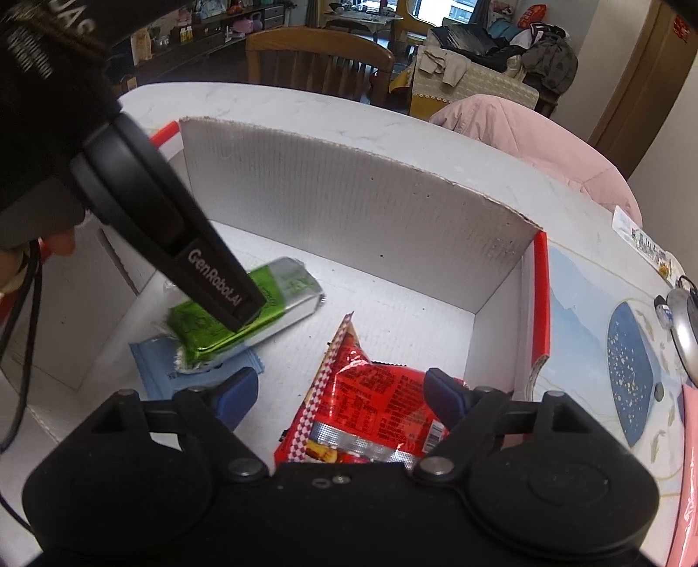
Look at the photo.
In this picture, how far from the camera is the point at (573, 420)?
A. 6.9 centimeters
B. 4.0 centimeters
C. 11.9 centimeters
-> A.
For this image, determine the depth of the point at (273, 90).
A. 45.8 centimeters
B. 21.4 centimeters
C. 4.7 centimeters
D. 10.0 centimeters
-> A.
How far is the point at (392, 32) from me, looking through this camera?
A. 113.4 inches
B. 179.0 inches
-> A.
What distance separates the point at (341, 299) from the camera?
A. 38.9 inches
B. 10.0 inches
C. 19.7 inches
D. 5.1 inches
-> B.
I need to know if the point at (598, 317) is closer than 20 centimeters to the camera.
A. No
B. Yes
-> A.
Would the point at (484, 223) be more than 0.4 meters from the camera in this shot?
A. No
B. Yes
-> A.
